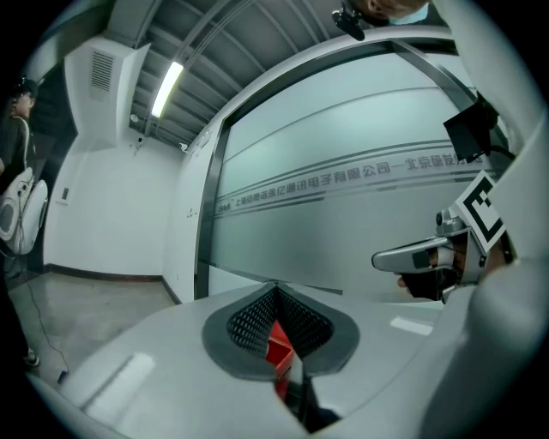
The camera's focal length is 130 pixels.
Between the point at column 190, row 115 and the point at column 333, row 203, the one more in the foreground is the point at column 333, row 203.
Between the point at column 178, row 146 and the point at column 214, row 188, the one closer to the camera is the point at column 214, row 188.
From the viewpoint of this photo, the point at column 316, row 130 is 25 inches away.
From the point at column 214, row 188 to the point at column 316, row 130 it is 40 inches.
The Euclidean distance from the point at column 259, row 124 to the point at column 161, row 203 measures 105 inches.
